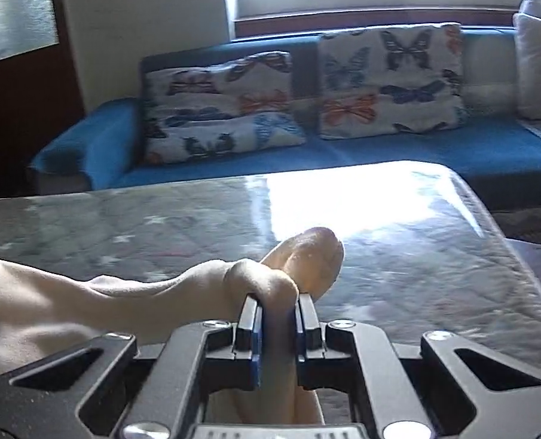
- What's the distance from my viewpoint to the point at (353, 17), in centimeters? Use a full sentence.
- Looking through the camera, the point at (353, 17) is about 200.5 centimeters away.
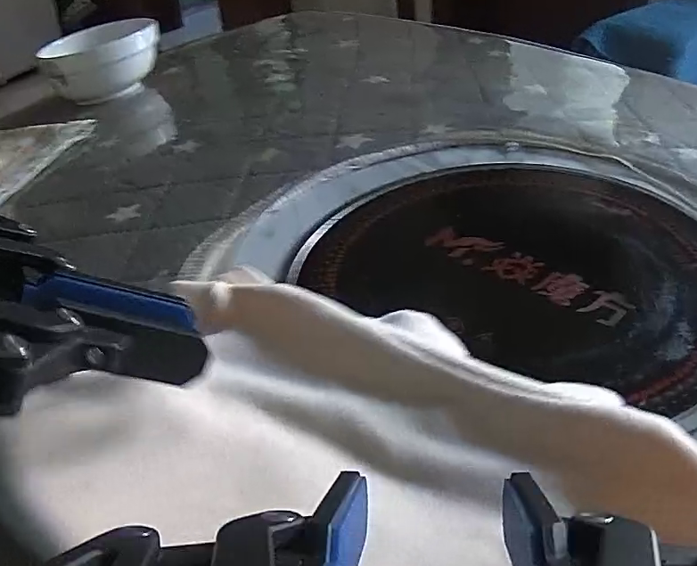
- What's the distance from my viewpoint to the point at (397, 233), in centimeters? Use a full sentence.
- Looking through the camera, the point at (397, 233) is about 36.0 centimeters away.
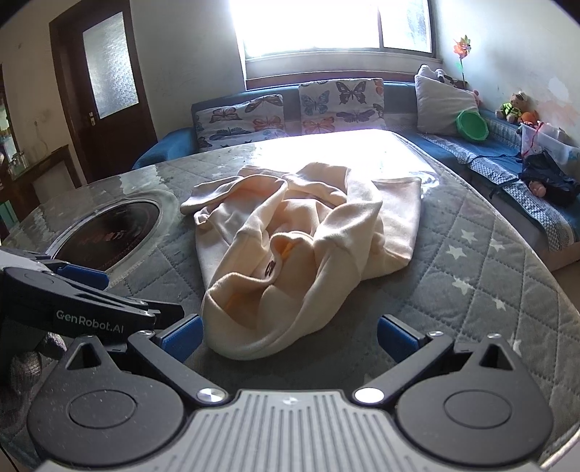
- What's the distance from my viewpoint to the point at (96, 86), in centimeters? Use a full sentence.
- Looking through the camera, the point at (96, 86) is about 167.9 centimeters away.
